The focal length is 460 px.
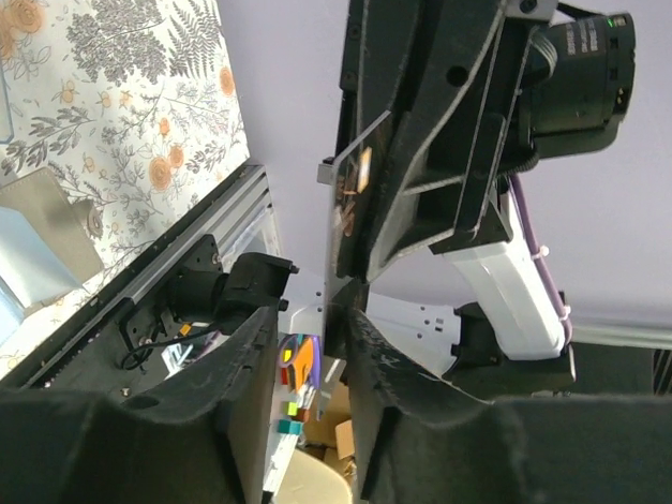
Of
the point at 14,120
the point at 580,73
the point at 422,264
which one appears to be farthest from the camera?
the point at 422,264

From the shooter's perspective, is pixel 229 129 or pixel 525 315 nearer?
pixel 525 315

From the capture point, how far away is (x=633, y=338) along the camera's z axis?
0.790 m

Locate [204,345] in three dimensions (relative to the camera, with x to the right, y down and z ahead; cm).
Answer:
(-18.2, 12.9, 62.5)

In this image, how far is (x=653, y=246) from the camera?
0.715 metres

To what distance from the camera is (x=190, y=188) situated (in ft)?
1.937

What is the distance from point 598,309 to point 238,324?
24.82 inches

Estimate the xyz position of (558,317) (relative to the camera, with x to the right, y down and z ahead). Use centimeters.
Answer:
(20.4, 6.1, 43.0)

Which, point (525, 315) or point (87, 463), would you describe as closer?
point (87, 463)

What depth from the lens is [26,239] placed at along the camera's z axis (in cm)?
33.4

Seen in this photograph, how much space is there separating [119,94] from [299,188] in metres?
0.389

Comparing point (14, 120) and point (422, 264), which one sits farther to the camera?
point (422, 264)

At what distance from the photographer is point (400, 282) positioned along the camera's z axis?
0.861 m

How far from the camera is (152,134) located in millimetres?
513

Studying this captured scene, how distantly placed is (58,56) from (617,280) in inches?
32.26

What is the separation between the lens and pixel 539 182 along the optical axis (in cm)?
70.0

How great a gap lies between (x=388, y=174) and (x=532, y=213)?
2.130 feet

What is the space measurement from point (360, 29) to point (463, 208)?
86 mm

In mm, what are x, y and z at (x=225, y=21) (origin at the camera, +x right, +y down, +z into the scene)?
(-166, -345, 685)

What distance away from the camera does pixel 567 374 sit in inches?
17.13

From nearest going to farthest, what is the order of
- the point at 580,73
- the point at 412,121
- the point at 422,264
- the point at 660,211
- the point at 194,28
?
1. the point at 412,121
2. the point at 580,73
3. the point at 194,28
4. the point at 660,211
5. the point at 422,264

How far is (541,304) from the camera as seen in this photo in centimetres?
40.1

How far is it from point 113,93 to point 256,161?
0.351 metres
